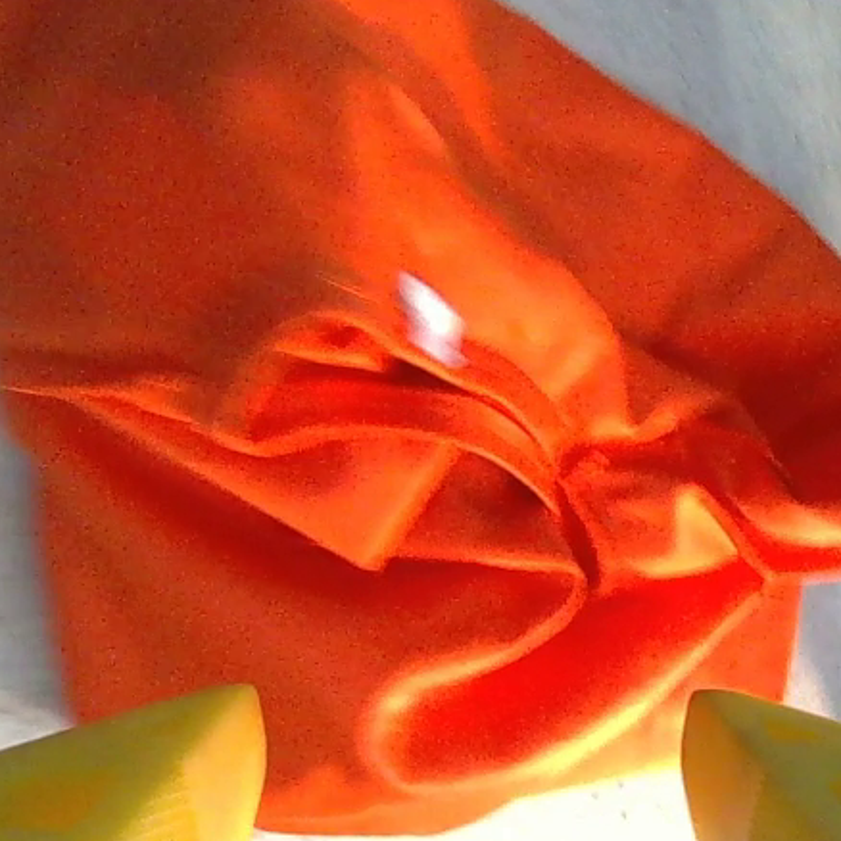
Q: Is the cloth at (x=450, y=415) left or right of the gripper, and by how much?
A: 0.6 cm to the left
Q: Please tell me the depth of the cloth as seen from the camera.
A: about 20.1 cm
